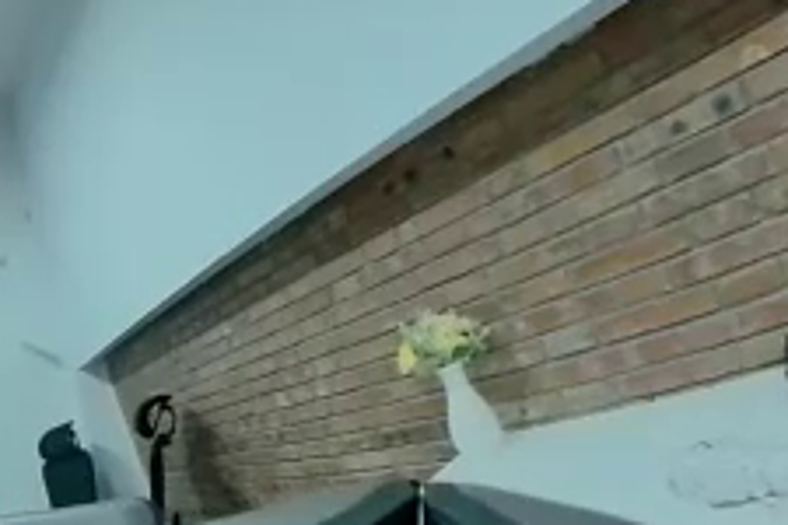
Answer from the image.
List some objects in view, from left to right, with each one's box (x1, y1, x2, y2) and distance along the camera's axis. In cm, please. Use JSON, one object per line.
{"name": "yellow flower bouquet", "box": [396, 312, 490, 374], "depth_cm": 104.9}
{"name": "white vase", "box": [438, 364, 504, 455], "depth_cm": 102.8}

